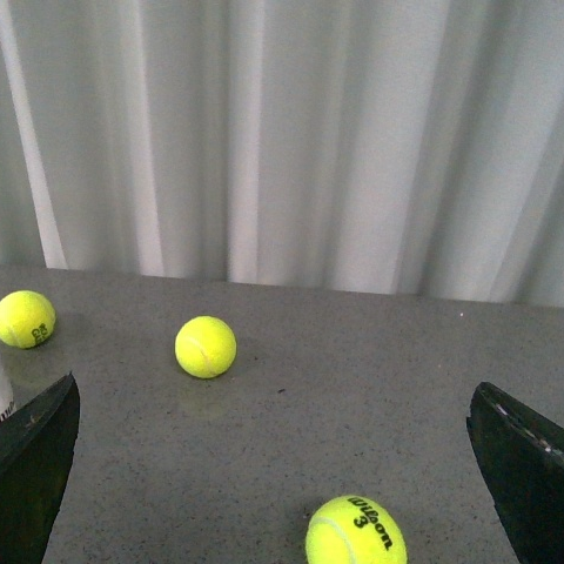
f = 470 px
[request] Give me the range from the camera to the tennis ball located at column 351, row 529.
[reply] approx. 30.5 centimeters
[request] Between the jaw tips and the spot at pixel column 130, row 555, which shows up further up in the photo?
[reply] the jaw tips
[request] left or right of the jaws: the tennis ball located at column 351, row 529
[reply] right
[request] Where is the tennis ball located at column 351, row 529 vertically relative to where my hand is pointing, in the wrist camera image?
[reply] down: 22.0 centimeters
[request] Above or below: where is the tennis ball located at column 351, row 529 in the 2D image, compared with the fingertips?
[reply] below
